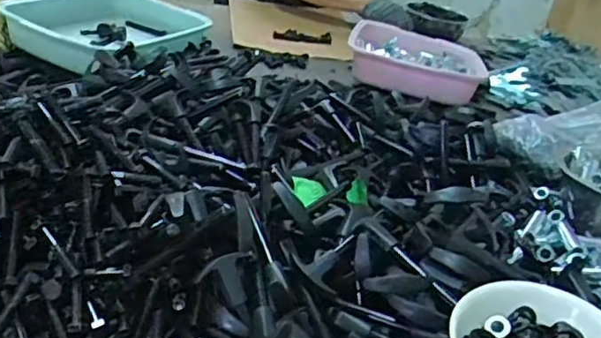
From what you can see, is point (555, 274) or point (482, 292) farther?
point (555, 274)

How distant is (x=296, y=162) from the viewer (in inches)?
31.19

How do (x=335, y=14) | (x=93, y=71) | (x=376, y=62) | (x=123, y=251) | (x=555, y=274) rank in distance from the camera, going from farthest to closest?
(x=335, y=14), (x=376, y=62), (x=93, y=71), (x=555, y=274), (x=123, y=251)

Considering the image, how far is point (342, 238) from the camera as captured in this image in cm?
61.2

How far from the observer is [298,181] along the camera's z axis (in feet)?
2.33

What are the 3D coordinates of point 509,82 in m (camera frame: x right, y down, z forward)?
(0.436, -0.181, 1.300)

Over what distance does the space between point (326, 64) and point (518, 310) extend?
880 mm

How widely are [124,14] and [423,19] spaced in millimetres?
792

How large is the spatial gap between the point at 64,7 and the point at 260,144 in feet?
1.92

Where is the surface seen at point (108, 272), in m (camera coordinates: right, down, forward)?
(-0.154, 0.083, 0.487)

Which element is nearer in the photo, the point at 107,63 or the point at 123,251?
the point at 123,251

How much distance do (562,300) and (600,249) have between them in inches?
6.26

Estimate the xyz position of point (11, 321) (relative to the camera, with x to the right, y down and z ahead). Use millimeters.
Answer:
(-220, 116, 460)

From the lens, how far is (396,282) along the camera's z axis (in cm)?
52.1

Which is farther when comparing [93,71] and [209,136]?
[93,71]

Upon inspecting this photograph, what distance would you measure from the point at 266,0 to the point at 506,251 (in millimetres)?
1207

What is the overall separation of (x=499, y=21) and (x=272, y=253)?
199.0 centimetres

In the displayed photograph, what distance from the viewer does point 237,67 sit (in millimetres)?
985

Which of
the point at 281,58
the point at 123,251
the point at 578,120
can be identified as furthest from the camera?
the point at 281,58

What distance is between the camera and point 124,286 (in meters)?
0.50

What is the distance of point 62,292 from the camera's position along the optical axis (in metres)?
0.47

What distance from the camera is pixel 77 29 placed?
1.09m

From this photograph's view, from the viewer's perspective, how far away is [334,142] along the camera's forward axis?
850mm
